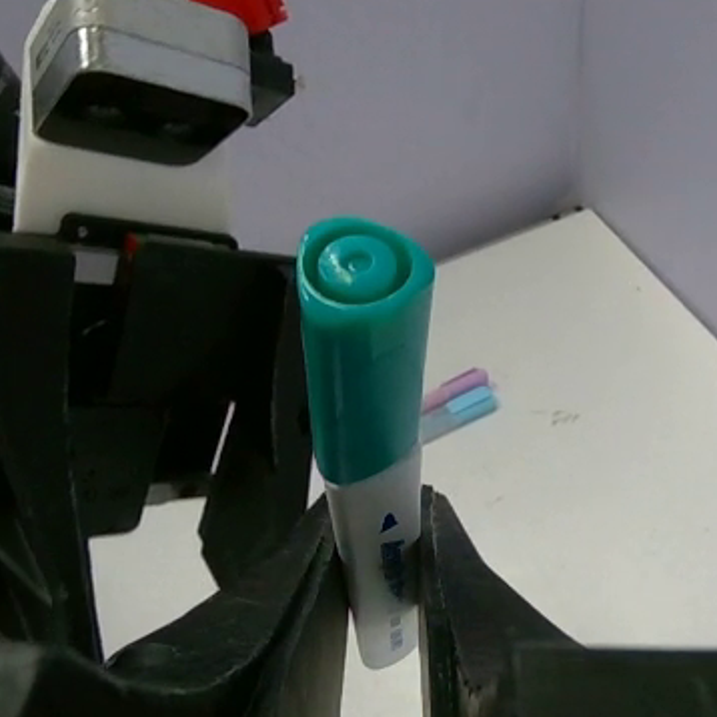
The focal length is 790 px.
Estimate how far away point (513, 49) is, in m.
0.773
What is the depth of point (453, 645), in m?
0.079
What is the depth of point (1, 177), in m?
0.240
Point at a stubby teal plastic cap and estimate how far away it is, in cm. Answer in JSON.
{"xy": [363, 277], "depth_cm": 6.5}
